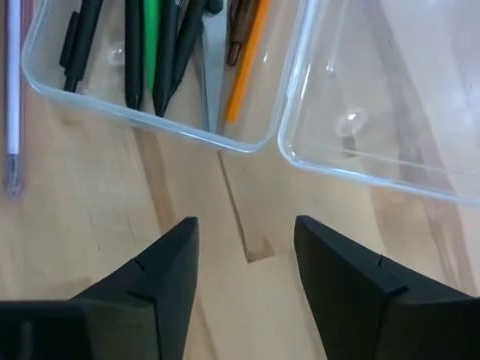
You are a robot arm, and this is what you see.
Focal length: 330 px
- If the orange pencil at column 249, row 60 were moved slightly rightward in the frame, would it get farther from the green pen at column 151, row 36 in the image?
= yes
- If the gripper closed right now aiming at the green pen at column 151, row 36, on which side of the gripper, from the camera's view, would the green pen at column 151, row 36 be left behind, right or left?
= left
